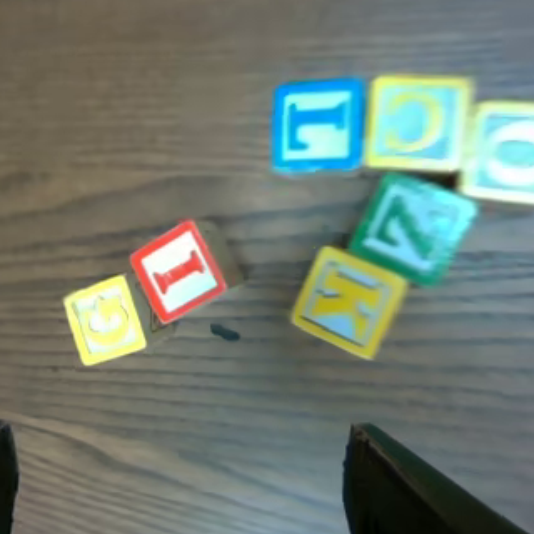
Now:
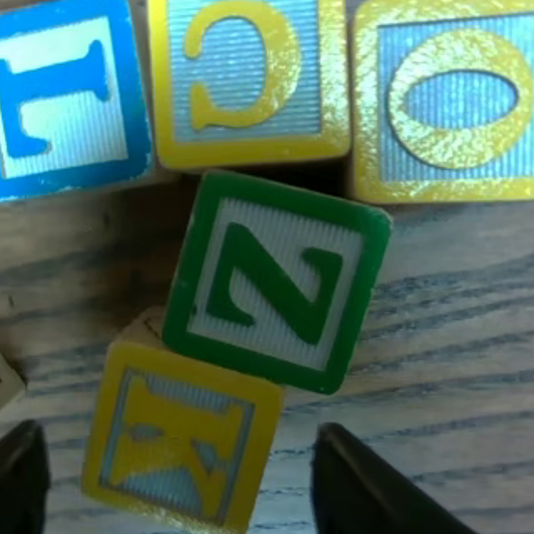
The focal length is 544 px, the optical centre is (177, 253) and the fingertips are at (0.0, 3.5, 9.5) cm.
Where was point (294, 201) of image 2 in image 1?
[429, 188]
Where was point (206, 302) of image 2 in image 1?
[374, 232]
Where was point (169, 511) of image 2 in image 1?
[336, 336]
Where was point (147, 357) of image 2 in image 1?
[339, 256]
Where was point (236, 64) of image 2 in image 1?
[411, 122]
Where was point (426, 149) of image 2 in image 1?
[500, 174]
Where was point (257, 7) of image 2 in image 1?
[427, 98]
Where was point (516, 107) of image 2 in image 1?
out of view
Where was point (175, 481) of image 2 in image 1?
[342, 321]
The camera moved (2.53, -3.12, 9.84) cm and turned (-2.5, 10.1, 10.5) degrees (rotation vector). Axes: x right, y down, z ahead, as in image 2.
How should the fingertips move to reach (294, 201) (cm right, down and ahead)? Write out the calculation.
Same point in image 1: (429, 188)
Lens distortion: small
Without the rotation = (429, 188) rotated by (2.5, -10.1, -10.5) degrees = (305, 134)
Disparity in y = 134 - 201 = -67 px
Pixels from centre = 134 - 253 = -119 px
Depth = (focal length * move down - pixels from centre * move ahead) / disparity = (544 * (-3.12) - (-119) * 9.84) / (-67) = (-1697.28 - (-1170.96)) / (-67) = -526.32 / (-67) = 7.9 cm
Right of the camera = (x - centre x) * depth / focal length = (294 - 177) * 7.9 / 544 = 1.7 cm
Down from the camera = (y - centre y) * depth / focal length = (201 - 253) * 7.9 / 544 = -0.8 cm
Offset = (right, down, depth) - fingertips = (1.7, -0.8, 7.9) - (0.0, 3.5, 9.5) = (1.7, -4.3, -1.6) cm
Between the fingers? no
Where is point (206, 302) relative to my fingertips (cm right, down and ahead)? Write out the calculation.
Same point in image 1: (374, 232)
Lens distortion: small
Without the rotation = (374, 232) rotated by (2.5, -10.1, -10.5) degrees = (263, 184)
Disparity in y = 184 - 302 = -118 px
Pixels from centre = 184 - 253 = -69 px
Depth = (focal length * move down - pixels from centre * move ahead) / disparity = (544 * (-3.12) - (-69) * 9.84) / (-118) = (-1697.28 - (-678.96)) / (-118) = -1018.32 / (-118) = 8.6 cm
Right of the camera = (x - centre x) * depth / focal length = (206 - 177) * 8.6 / 544 = 0.5 cm
Down from the camera = (y - centre y) * depth / focal length = (302 - 253) * 8.6 / 544 = 0.8 cm
Offset = (right, down, depth) - fingertips = (0.5, 0.8, 8.6) - (0.0, 3.5, 9.5) = (0.5, -2.7, -0.9) cm
Between the fingers? no
